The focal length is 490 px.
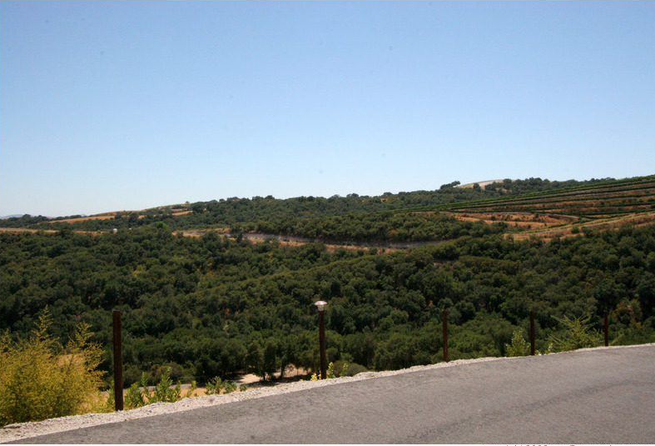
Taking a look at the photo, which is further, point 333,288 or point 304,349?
point 333,288

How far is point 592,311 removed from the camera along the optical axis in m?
21.0

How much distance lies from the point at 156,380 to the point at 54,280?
1459 cm

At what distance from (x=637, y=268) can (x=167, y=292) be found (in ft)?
86.6

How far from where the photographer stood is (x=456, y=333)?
2036 centimetres

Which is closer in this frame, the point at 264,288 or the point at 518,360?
the point at 518,360

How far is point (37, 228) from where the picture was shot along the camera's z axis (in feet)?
169

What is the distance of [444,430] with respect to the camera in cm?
451

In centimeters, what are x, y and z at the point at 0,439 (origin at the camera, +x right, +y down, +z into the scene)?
(-276, 183, 418)

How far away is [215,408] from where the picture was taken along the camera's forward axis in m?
4.95

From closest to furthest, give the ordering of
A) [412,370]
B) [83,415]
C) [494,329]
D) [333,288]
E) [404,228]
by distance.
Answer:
[83,415] < [412,370] < [494,329] < [333,288] < [404,228]

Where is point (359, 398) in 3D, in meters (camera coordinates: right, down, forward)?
(0.35, 1.92, 5.37)

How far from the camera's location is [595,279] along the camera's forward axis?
2409cm

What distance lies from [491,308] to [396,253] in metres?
8.80

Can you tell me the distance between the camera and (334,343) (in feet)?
70.4

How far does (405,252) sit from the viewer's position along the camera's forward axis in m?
33.2

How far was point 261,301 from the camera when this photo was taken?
28.9 m

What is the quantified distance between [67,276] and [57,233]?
40.7ft

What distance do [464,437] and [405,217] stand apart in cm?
4017

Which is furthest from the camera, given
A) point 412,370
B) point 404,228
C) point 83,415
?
point 404,228

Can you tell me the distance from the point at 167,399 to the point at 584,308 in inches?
787

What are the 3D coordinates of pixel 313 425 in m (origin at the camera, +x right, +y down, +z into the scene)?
(-0.13, 1.86, 4.53)

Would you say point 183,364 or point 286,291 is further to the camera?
point 286,291
